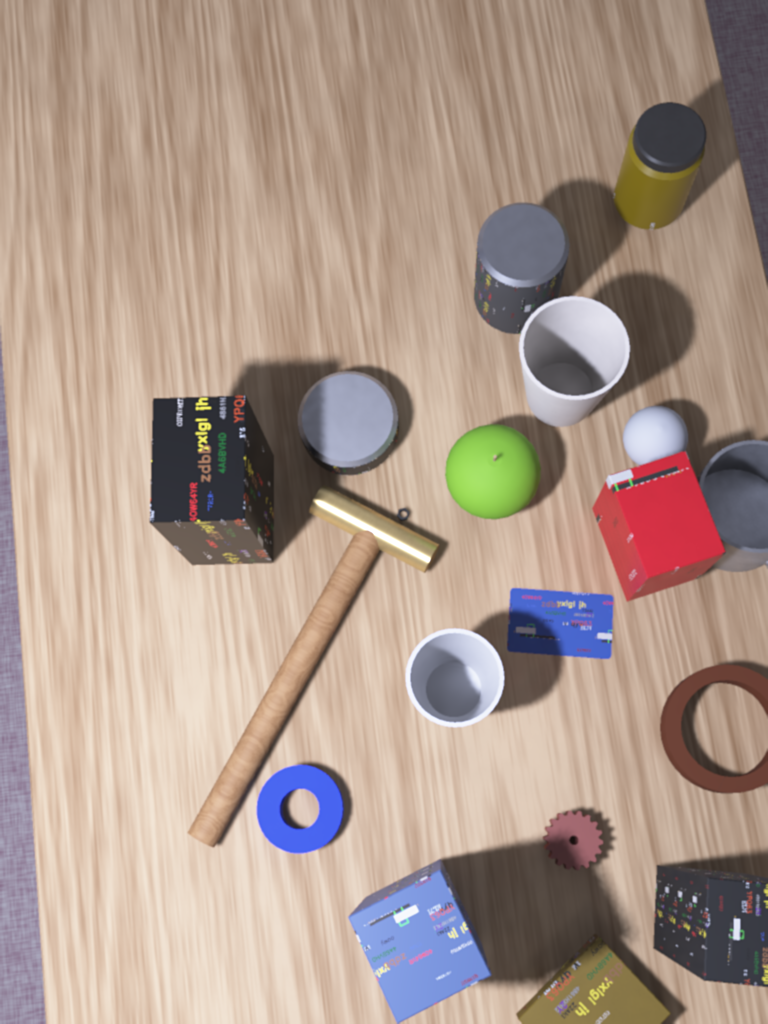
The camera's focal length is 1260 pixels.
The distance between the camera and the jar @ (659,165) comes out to 101.9 cm.
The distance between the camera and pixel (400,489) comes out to 108.2 cm.
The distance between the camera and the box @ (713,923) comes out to 80.4 cm.
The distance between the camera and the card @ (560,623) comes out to 104.9 cm.
